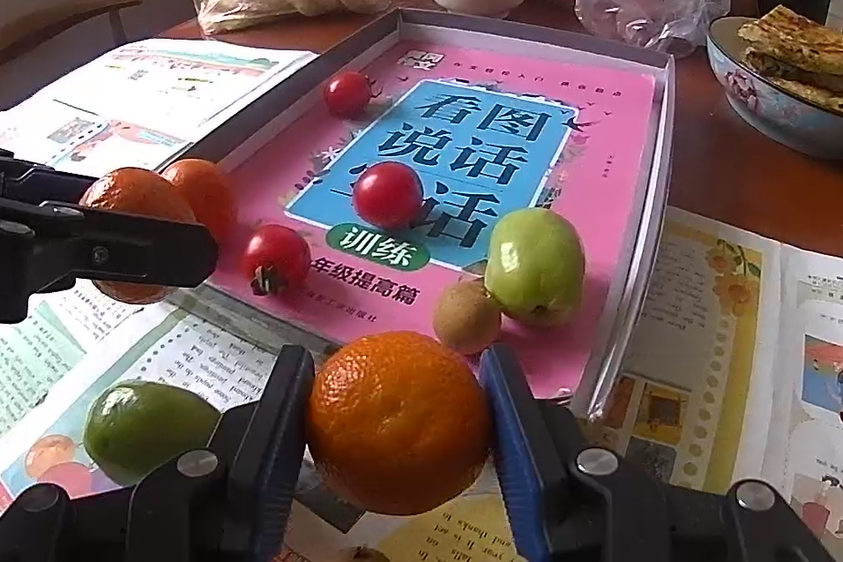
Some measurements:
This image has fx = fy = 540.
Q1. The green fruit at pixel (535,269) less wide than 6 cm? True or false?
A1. true

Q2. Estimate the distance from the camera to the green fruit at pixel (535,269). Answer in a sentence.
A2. From the viewpoint of this photo, the green fruit at pixel (535,269) is 18.4 cm away.

